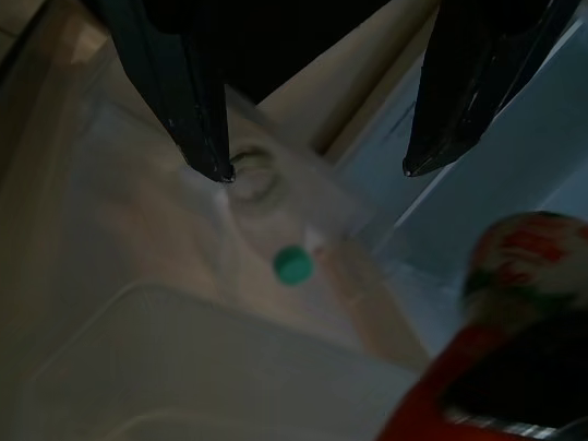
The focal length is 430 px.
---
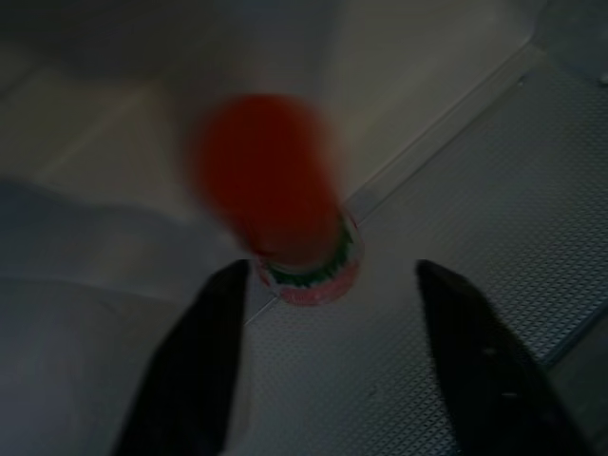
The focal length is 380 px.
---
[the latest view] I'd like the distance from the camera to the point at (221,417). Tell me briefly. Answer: Depth: 7.8 cm.
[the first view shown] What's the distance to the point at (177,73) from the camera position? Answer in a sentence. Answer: Its depth is about 7.2 cm.
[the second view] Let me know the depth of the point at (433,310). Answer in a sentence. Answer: The camera is 9.4 cm from the point at (433,310).
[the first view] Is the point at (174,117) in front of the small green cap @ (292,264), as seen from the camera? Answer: yes
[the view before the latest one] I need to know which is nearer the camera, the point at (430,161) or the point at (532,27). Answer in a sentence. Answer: That's the point at (532,27).
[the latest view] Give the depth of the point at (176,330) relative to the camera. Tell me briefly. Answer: Looks like 7.9 cm.
